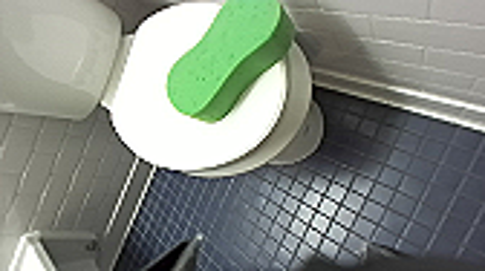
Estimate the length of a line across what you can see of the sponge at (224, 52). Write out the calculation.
True size ≈ 11.2 cm
Endpoints: (206, 34), (252, 81)
Size in the image = √((252 − 206)² + (81 − 34)²) = 66 px
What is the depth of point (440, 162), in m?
0.626
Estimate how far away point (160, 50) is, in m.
0.582
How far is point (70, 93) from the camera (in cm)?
67.5
